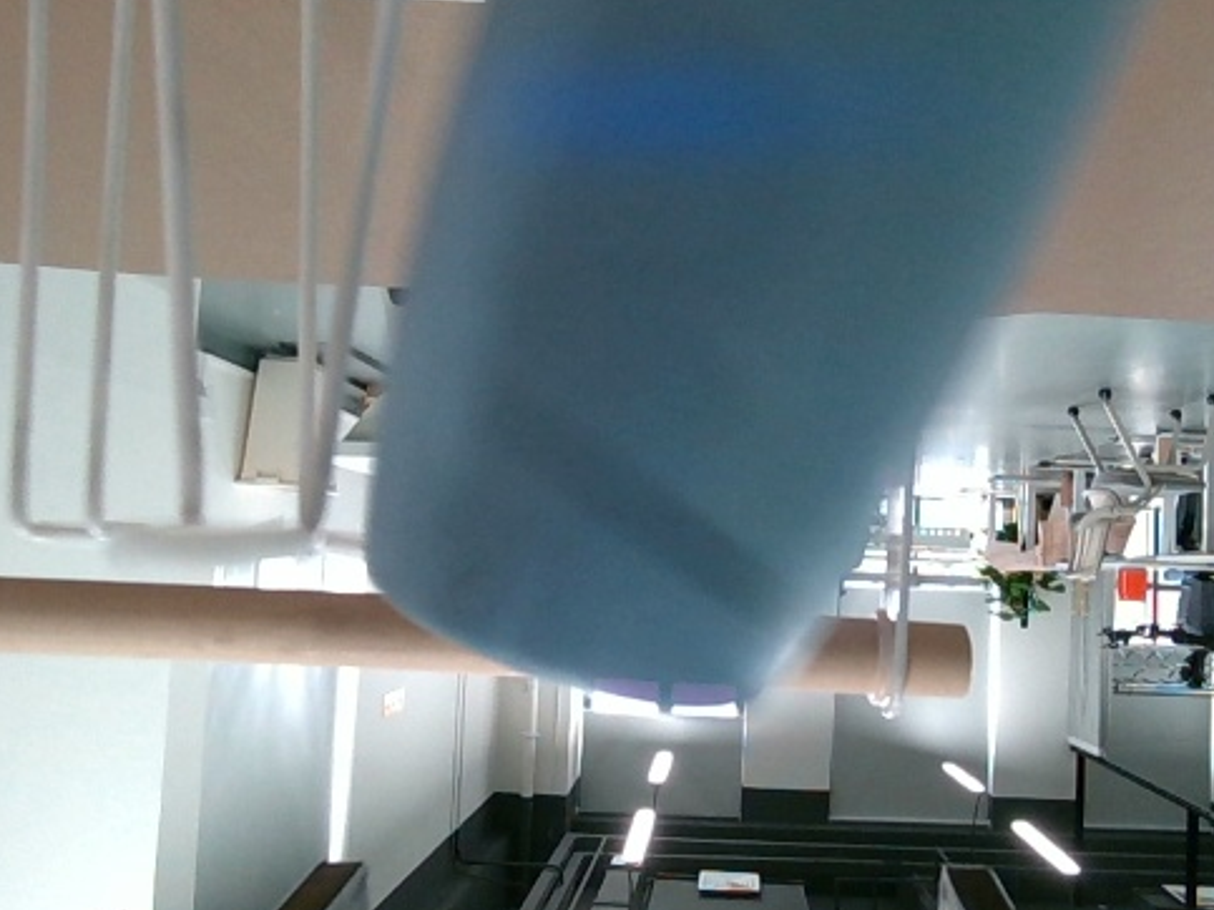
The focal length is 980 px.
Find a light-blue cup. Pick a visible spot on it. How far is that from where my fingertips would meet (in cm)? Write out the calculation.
Where the fingertips would meet: pixel (660, 884), depth ≈ 16.4 cm
Light-blue cup: pixel (715, 282), depth ≈ 10.8 cm
Forward = object depth − fingertip depth = 10.8 − 16.4 = -5.6 cm
Right of the fingertips ≈ 1.0 cm
Down from the fingertips ≈ -8.8 cm
Straight-line distance = √(forward² + right² + down²) = √((-5.6)² + 1.0² + (-8.8)²) = 10.5 cm
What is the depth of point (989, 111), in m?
0.110
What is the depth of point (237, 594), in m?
0.170
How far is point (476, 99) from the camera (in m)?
0.111
